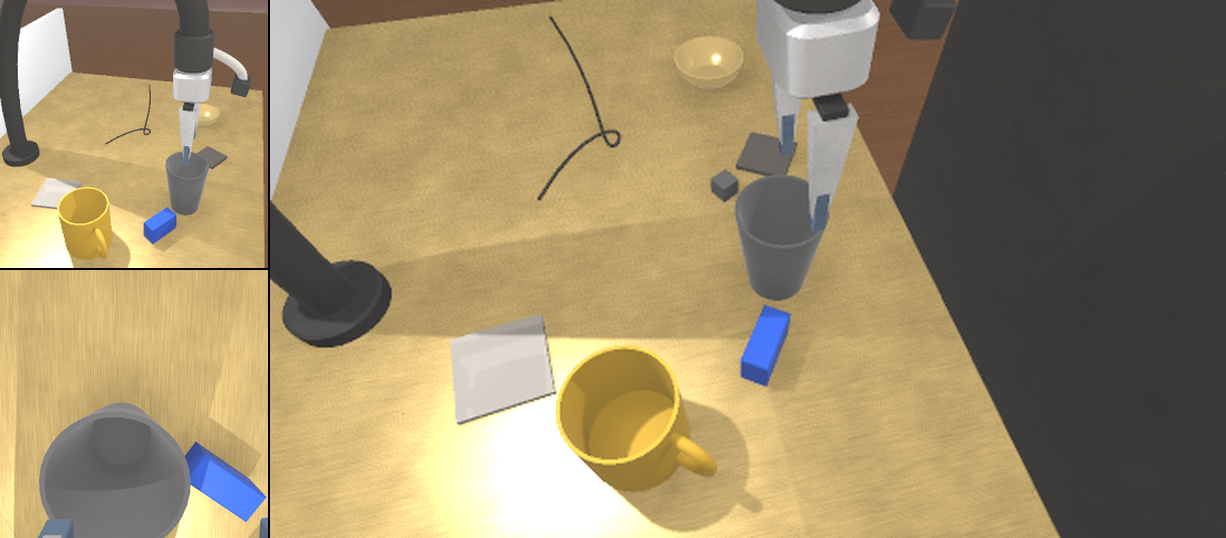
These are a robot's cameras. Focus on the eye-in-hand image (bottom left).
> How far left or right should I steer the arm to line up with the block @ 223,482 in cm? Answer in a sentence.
Lining my fingers up with the block @ 223,482 takes a sideways move of 5.5 cm to the right.
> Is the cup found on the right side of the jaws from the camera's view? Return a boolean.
False
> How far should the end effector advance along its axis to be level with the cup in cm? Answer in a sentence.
Counting only the direction the gripper points, the cup is ahead of the jaw tips by 13.4 cm.
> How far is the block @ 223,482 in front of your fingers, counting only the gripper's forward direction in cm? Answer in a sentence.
Ignoring sideways offset, the block @ 223,482 is ahead of the fingertips along the gripper's pointing direction by 12.2 cm.
